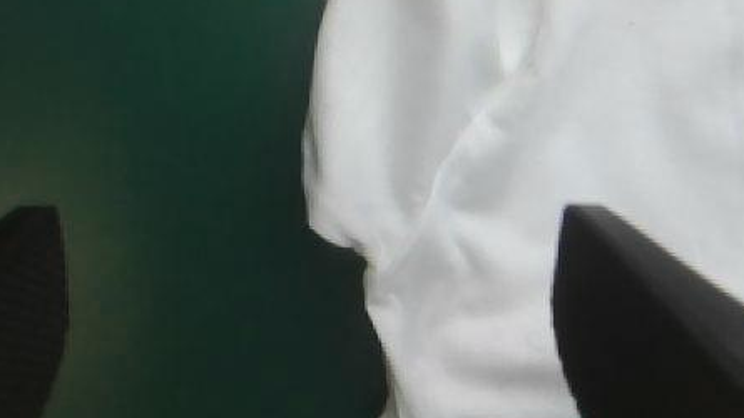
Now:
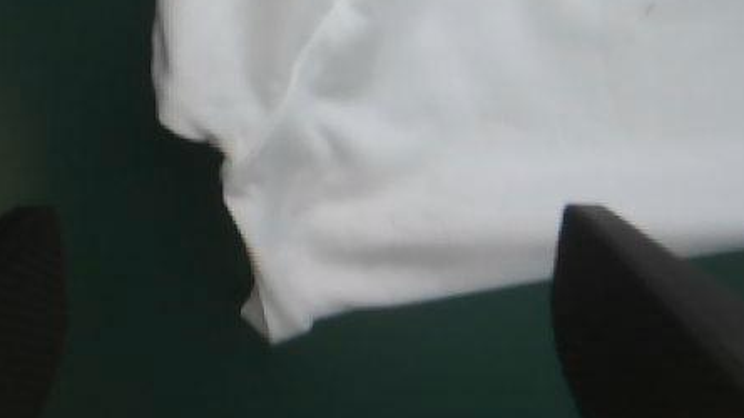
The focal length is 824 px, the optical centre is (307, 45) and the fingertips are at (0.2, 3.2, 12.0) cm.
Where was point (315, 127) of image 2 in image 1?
[453, 239]
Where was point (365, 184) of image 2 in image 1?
[500, 300]
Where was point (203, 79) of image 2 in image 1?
[350, 186]
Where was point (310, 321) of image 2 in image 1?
out of view
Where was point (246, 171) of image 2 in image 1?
[388, 279]
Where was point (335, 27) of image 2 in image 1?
[474, 141]
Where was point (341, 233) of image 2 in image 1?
[477, 350]
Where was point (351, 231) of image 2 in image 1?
[486, 348]
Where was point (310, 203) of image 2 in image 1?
[446, 316]
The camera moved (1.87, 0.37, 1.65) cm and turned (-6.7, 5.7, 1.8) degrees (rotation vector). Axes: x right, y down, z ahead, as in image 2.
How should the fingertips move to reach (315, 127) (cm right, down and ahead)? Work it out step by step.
Match in image 1: (453, 239)
Lens distortion: small
Corrected for the turn = (453, 239) rotated by (6.7, -5.7, -1.8) degrees = (372, 135)
Shift in x = 372 - 315 = 57 px
Pixels from centre = 372 - 307 = 65 px
Depth = (focal length · move right - pixels from centre · move ahead) / shift = (824 · 1.87 - 65 · 1.65) / 57 = (1540.88 - 107.25) / 57 = 1433.63 / 57 = 25.2 cm
Right of the camera = (x - centre x) · depth / focal length = (315 - 307) · 25.2 / 824 = 0.2 cm
Down from the camera = (y - centre y) · depth / focal length = (127 - 45) · 25.2 / 824 = 2.5 cm
Offset = (right, down, depth) - fingertips = (0.2, 2.5, 25.2) - (0.2, 3.2, 12.0) = (0.0, -0.7, 13.2) cm
Between the fingers? no
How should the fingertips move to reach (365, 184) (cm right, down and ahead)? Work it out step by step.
Match in image 1: (500, 300)
Lens distortion: small
Corrected for the turn = (500, 300) rotated by (6.7, -5.7, -1.8) degrees = (417, 189)
Shift in x = 417 - 365 = 52 px
Pixels from centre = 417 - 307 = 110 px
Depth = (focal length · move right - pixels from centre · move ahead) / shift = (824 · 1.87 - 110 · 1.65) / 52 = (1540.88 - 181.5) / 52 = 1359.38 / 52 = 26.1 cm
Right of the camera = (x - centre x) · depth / focal length = (365 - 307) · 26.1 / 824 = 1.8 cm
Down from the camera = (y - centre y) · depth / focal length = (184 - 45) · 26.1 / 824 = 4.4 cm
Offset = (right, down, depth) - fingertips = (1.8, 4.4, 26.1) - (0.2, 3.2, 12.0) = (1.6, 1.2, 14.1) cm
Between the fingers? no
